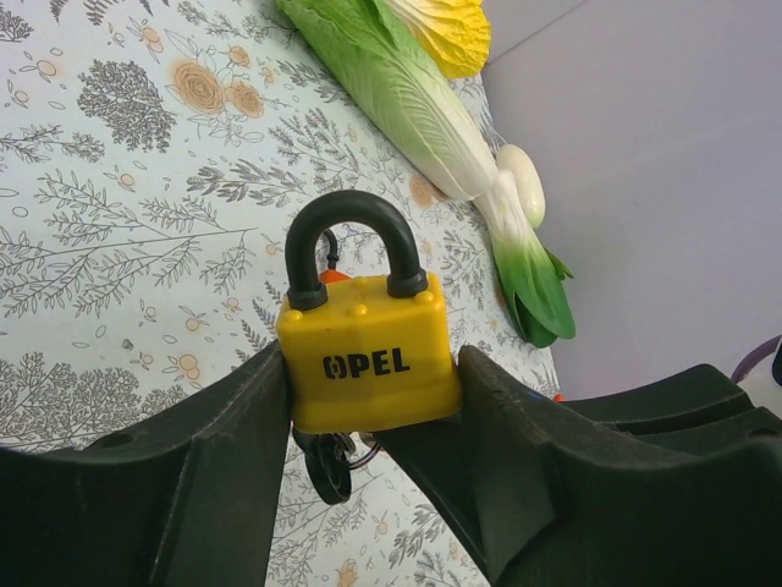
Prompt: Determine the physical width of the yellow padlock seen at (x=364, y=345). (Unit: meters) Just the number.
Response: 0.042

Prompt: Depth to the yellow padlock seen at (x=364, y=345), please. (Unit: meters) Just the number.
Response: 0.120

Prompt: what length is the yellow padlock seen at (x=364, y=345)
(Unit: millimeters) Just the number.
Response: 62

